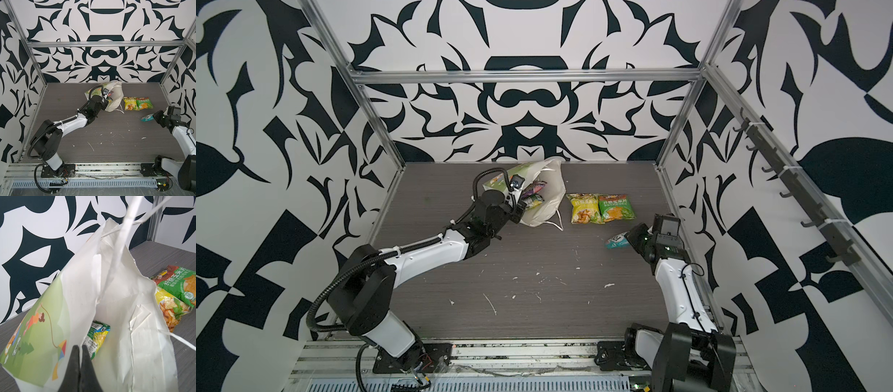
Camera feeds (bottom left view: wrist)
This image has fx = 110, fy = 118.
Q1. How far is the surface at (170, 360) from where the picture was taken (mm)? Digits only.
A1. 159

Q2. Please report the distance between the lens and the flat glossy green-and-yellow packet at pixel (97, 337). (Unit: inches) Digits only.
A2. 9.3

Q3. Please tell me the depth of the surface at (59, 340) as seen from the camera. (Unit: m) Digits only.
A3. 0.107

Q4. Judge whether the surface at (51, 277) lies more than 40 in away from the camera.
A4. No

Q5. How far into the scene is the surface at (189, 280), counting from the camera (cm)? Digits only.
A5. 35.6

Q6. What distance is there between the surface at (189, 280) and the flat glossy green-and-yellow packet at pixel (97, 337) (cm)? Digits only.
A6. 30.6

